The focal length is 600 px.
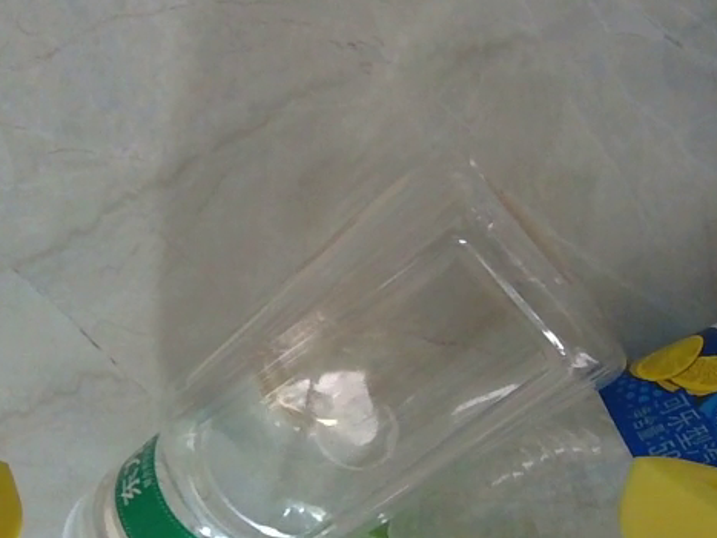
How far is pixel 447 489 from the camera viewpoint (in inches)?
7.51

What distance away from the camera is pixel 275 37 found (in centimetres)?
16.5

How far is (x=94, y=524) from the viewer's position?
0.17 metres

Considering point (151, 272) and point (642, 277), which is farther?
point (151, 272)

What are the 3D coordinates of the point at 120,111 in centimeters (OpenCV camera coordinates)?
(-7.2, -4.8, 17.7)

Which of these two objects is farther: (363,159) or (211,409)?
(211,409)

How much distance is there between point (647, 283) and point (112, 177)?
159 millimetres

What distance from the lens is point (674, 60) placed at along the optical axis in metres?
0.15

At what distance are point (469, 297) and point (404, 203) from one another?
3.3 centimetres

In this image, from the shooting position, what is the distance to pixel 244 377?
0.20m

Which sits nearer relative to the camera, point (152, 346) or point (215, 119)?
point (215, 119)

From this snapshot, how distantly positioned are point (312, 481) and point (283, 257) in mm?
73

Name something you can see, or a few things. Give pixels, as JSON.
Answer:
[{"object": "green band", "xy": [151, 512]}]

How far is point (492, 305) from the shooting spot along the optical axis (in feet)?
0.58

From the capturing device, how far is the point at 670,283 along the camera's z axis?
0.554 feet

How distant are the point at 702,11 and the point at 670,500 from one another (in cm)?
12.1

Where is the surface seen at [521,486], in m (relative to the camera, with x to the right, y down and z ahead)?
(0.050, 0.067, 0.190)

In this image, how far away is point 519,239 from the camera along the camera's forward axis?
0.17m
